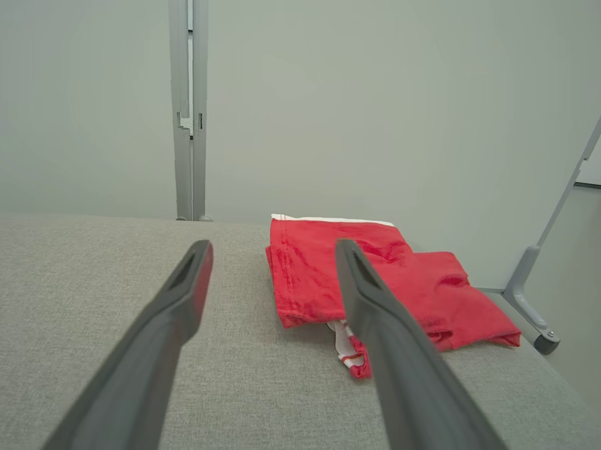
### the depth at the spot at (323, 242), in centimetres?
33 cm

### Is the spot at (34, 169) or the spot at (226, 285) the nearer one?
The spot at (226, 285)

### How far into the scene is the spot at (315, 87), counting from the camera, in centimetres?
63 cm

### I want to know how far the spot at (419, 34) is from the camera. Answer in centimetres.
62 cm

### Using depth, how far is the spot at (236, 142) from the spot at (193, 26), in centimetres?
23 cm

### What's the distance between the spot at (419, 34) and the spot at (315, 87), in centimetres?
22 cm

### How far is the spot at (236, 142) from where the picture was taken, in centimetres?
65 cm

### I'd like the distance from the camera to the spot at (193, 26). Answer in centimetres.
55 cm

